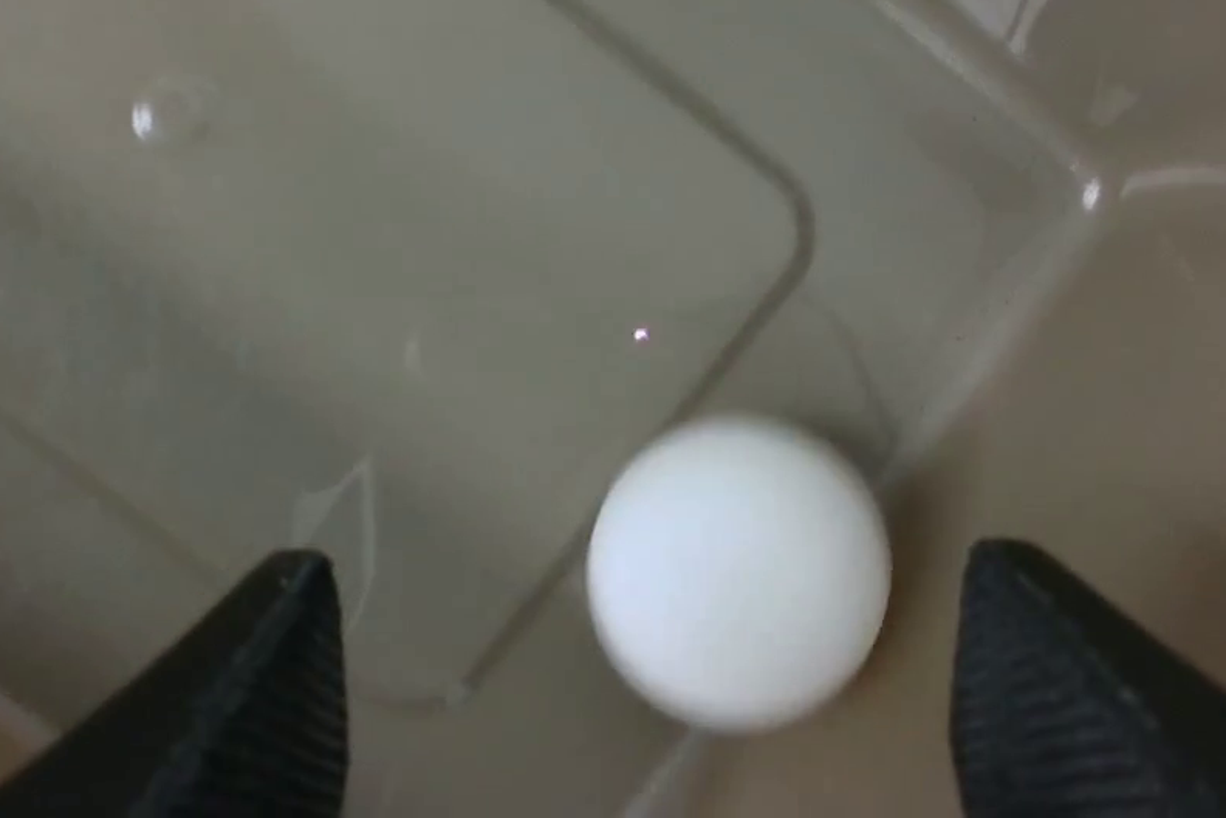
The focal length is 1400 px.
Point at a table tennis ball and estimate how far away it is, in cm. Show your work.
Pixel: (737, 541)
Opposite edges: (689, 723), (787, 426)
Apparent size = √((787 − 689)² + (723 − 426)²) = 313 px
Physical size ≈ 3.9 cm
Depth = focal length × physical size / apparent size = 1400 × 3.9 / 313 = 17.4 cm
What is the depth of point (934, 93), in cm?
21.7
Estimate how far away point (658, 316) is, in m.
0.209
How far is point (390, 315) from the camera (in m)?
0.205
